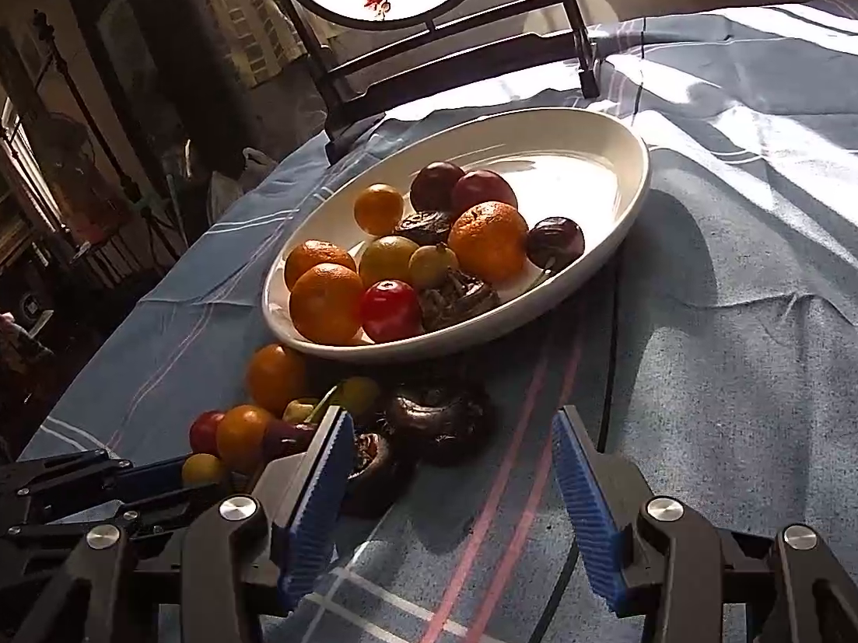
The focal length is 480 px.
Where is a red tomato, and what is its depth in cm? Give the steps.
Pixel: (388, 305)
Edge pixels: (360, 315), (419, 305)
Size in pixels = sqrt((419 - 360)^2 + (315 - 305)^2) = 60 px
Real size ≈ 3.0 cm
Depth = focal length * real size / size in pixels = 480 * 3.0 / 60 = 24.0 cm
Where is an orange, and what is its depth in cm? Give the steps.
Pixel: (488, 239)
Edge pixels: (449, 239), (524, 244)
Size in pixels = sqrt((524 - 449)^2 + (244 - 239)^2) = 75 px
Real size ≈ 3.8 cm
Depth = focal length * real size / size in pixels = 480 * 3.8 / 75 = 24.3 cm
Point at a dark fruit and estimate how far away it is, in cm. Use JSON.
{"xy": [432, 186], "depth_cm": 30.4}
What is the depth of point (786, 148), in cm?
25.2
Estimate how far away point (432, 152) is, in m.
0.390
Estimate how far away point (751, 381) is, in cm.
14.9
